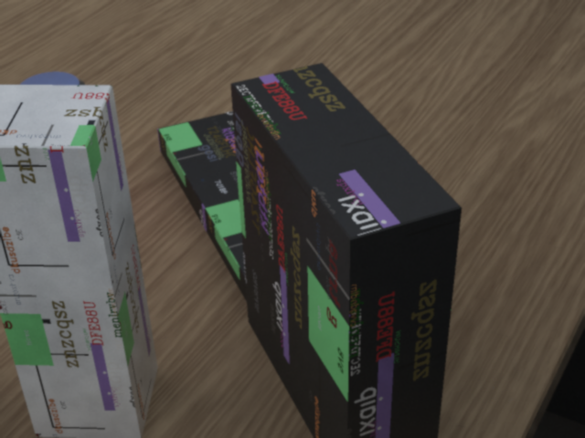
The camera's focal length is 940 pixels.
In camera coordinates, the box seen at [343, 257] has a depth of forty-six centimetres.
Comparing how far the spot at pixel [294, 38] and the spot at pixel [176, 395] are from the camera, the farther is the spot at pixel [294, 38].
The segment joining the box seen at [343, 257] and the spot at pixel [4, 356] has a length of thirty-two centimetres.
The straight-line distance between the spot at pixel [432, 421] and the spot at pixel [176, 395] is eighteen centimetres.
Relative to the camera, the spot at pixel [360, 416] sits at a depth of fifty-two centimetres.
The distance separating the spot at pixel [294, 38] and the spot at pixel [334, 415] is roughly fifty-nine centimetres.
The camera is separated from the spot at pixel [432, 421] by fifty-five centimetres.
The camera sees the spot at pixel [4, 356] at a depth of sixty-six centimetres.
